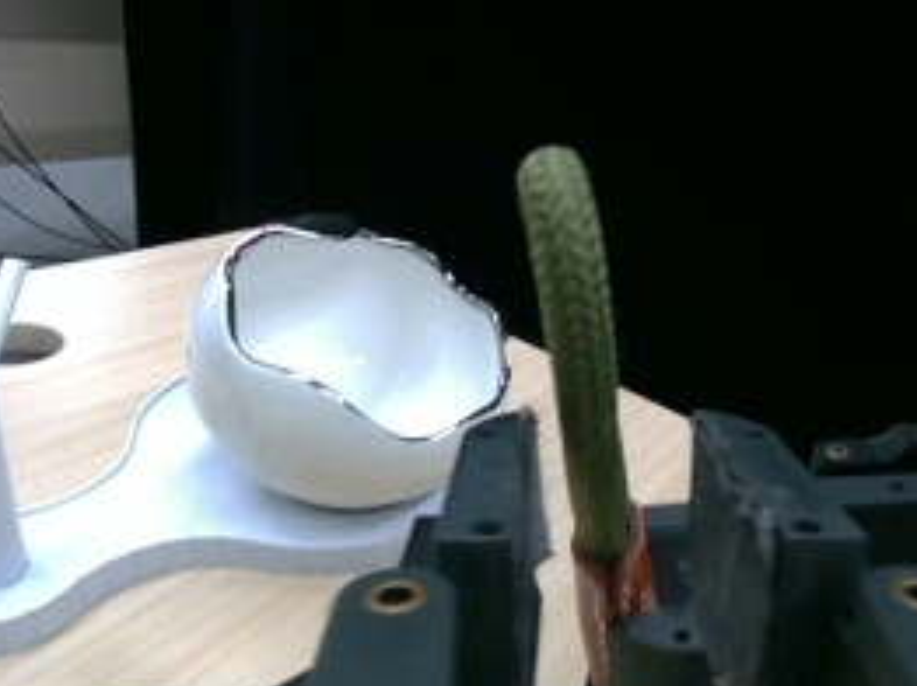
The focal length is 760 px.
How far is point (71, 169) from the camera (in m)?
1.587
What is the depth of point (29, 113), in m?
1.469
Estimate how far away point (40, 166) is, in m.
1.530
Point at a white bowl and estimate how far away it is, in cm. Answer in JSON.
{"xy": [348, 369], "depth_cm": 36.8}
